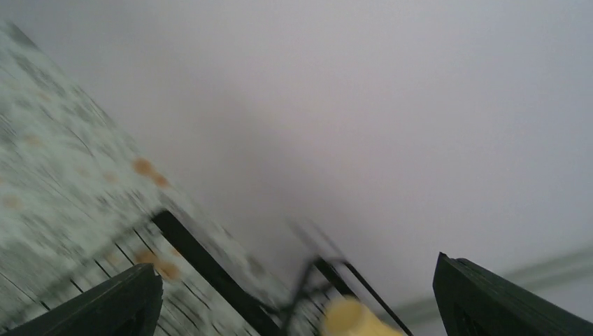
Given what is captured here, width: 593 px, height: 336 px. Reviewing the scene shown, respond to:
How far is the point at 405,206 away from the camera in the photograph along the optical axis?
48.6 cm

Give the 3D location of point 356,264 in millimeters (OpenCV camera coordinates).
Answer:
(112, 179, 576)

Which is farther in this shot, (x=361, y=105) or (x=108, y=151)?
(x=108, y=151)

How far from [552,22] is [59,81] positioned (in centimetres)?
74.3

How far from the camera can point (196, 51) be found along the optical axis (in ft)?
1.516

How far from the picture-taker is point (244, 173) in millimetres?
550

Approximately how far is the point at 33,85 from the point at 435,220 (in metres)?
0.705

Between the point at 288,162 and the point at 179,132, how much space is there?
0.212 metres

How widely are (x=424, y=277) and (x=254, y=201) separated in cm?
34.1

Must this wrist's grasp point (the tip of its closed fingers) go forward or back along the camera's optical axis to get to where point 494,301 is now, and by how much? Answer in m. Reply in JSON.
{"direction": "back", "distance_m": 0.024}

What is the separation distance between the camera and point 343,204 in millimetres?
518

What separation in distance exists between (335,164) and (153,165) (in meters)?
0.359

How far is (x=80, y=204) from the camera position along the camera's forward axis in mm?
459

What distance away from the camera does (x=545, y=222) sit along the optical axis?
1.427 ft

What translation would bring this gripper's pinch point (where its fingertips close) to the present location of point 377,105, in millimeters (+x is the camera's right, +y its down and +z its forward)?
(110, -126, 328)

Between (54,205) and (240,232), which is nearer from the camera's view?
(54,205)

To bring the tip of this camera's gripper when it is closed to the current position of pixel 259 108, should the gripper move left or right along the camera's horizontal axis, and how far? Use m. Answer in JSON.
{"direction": "left", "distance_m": 0.062}

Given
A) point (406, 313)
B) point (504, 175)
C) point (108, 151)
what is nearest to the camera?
point (504, 175)

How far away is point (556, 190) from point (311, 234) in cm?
38.0

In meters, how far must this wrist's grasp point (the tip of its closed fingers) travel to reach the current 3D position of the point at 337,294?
0.351

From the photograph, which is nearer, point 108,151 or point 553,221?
point 553,221

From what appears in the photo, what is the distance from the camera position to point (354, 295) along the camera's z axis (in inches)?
16.21

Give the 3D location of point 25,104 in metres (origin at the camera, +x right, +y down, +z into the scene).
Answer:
(-0.437, -0.106, 0.478)

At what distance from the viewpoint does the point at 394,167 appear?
46.0 cm

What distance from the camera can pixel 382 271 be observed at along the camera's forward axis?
0.565m

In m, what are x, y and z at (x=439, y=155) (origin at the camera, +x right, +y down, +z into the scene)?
(0.205, -0.022, 0.433)

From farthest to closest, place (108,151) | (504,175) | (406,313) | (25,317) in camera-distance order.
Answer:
(406,313) > (108,151) > (504,175) > (25,317)
